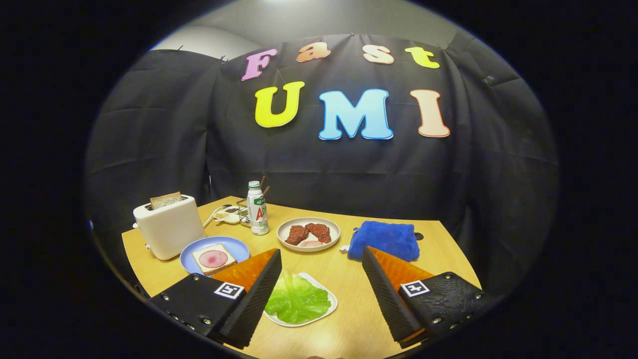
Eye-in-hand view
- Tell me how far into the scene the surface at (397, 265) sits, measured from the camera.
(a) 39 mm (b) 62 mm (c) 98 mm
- (c)
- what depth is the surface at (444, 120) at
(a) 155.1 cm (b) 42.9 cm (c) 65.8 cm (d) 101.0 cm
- (b)
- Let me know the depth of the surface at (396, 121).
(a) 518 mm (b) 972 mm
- (a)
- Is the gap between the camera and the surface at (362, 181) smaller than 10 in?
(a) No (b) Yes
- (a)
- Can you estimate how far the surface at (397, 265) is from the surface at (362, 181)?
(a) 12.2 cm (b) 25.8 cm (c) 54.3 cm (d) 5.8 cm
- (c)
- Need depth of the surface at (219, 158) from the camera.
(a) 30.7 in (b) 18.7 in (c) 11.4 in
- (a)
